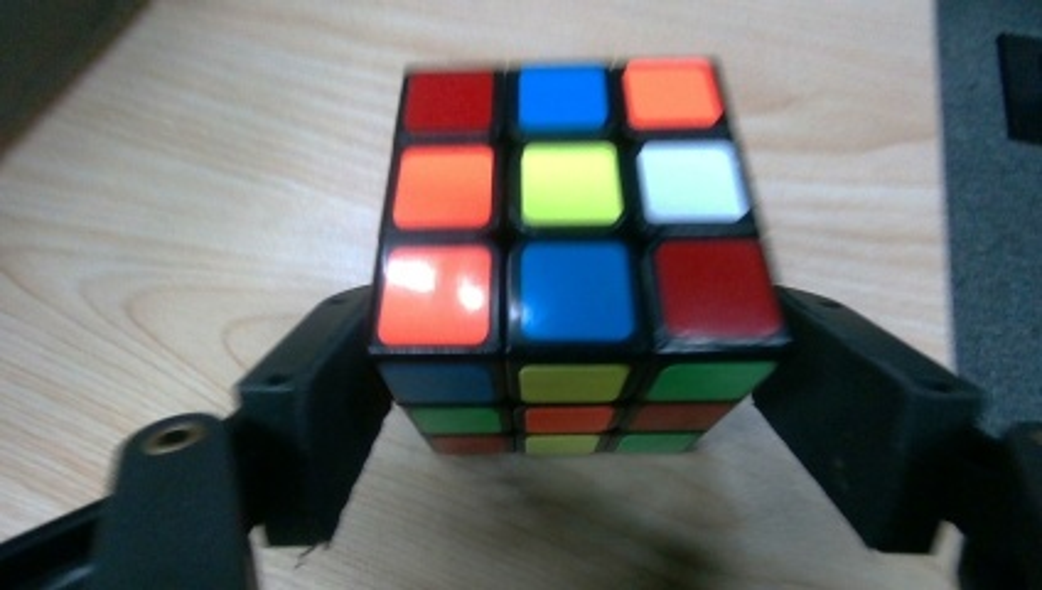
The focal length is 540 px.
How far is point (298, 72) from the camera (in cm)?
18.1
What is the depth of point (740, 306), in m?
0.066
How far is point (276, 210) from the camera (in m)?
0.153
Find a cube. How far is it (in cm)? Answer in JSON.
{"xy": [571, 247], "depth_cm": 7.0}
